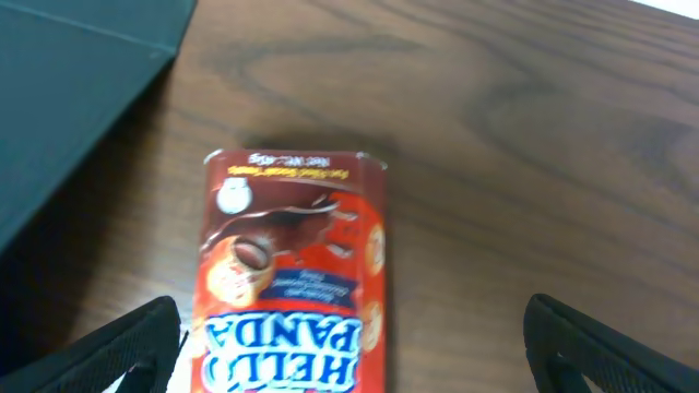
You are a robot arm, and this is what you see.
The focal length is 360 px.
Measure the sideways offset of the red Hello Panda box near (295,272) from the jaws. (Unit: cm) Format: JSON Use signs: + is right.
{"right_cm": -1.9}

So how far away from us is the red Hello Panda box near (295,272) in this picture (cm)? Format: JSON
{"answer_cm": 13.2}

